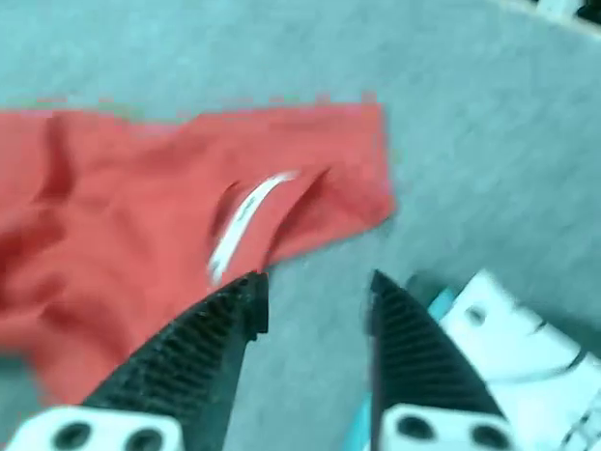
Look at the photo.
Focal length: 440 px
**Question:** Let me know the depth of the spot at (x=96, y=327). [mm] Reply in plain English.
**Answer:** Measured from the camera, the spot at (x=96, y=327) is 272 mm away.

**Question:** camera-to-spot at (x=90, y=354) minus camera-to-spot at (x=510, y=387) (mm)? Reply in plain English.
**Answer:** Relative to the spot at (x=510, y=387), the spot at (x=90, y=354) is further back by 41 mm.

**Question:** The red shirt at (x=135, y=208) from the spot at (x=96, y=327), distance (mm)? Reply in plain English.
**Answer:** The distance separating the red shirt at (x=135, y=208) and the spot at (x=96, y=327) is roughly 78 mm.

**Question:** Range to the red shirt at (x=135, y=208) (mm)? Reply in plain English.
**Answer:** Judging by eye, the red shirt at (x=135, y=208) is 278 mm from the camera.

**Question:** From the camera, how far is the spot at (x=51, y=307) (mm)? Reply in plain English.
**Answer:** The spot at (x=51, y=307) appears at a camera distance of 272 mm.

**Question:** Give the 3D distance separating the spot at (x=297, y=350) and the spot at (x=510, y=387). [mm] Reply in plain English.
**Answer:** The 3D distance between the spot at (x=297, y=350) and the spot at (x=510, y=387) comes to 120 mm.

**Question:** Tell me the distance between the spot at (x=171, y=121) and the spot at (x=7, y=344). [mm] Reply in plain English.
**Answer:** The distance from the spot at (x=171, y=121) to the spot at (x=7, y=344) is 172 mm.

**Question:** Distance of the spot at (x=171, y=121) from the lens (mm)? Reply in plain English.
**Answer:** The z-distance from the camera to the spot at (x=171, y=121) is 283 mm.

